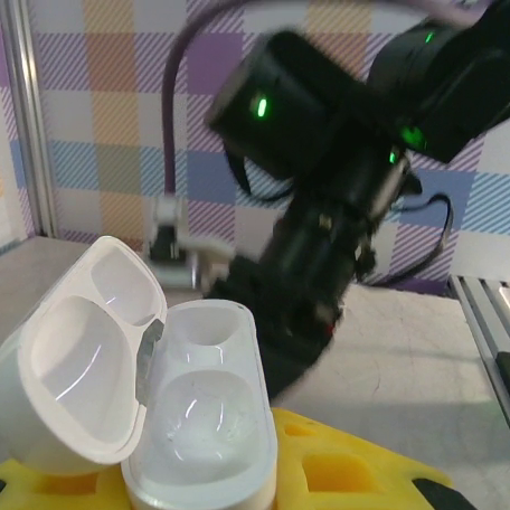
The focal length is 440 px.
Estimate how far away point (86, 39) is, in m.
0.712
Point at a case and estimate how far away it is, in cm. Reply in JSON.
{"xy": [189, 425], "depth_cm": 6.3}
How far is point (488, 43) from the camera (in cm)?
21.7
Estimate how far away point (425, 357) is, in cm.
49.6
